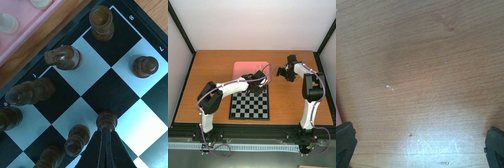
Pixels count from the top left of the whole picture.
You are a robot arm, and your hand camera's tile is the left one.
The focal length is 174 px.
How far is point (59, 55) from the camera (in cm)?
9.3
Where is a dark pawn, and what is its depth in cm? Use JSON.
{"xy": [107, 119], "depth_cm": 11.7}
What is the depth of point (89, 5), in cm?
12.9
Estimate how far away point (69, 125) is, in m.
0.132
